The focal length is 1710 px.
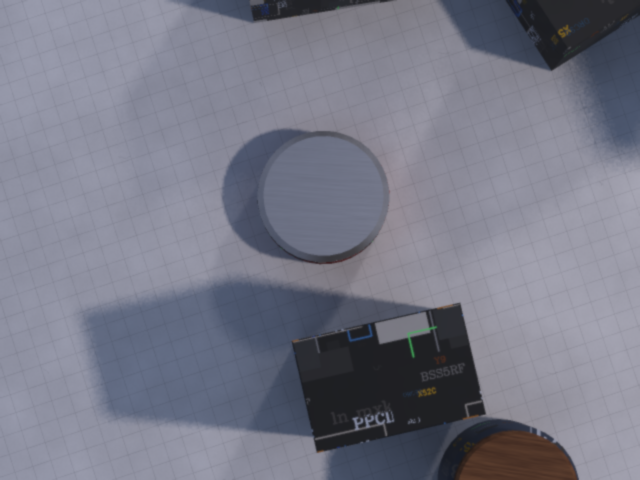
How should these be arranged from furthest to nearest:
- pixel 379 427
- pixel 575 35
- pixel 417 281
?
pixel 417 281
pixel 575 35
pixel 379 427

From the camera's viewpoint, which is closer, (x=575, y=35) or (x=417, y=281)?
(x=575, y=35)

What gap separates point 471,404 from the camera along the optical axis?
3.128 feet

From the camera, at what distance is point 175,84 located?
1136 millimetres

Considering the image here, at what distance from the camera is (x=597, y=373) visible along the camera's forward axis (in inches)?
44.24

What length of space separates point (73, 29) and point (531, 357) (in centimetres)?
37.3

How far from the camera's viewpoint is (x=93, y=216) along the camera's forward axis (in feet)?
3.708

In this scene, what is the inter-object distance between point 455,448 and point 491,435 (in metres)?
0.047

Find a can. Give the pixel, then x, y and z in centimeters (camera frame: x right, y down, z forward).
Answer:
[323, 197], at (0.2, -2.7, 109.6)

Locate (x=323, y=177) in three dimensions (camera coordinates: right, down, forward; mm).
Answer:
(2, -40, 1097)

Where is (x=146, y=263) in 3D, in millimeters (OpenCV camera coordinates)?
(-115, 16, 1128)

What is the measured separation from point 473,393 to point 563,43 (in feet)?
0.794

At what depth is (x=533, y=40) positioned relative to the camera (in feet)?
3.713

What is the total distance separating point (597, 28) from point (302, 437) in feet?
1.065

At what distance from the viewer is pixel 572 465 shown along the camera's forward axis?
1037 millimetres

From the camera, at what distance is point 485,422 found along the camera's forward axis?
1.100 meters

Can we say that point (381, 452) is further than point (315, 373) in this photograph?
Yes

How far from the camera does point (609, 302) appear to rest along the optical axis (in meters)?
1.127
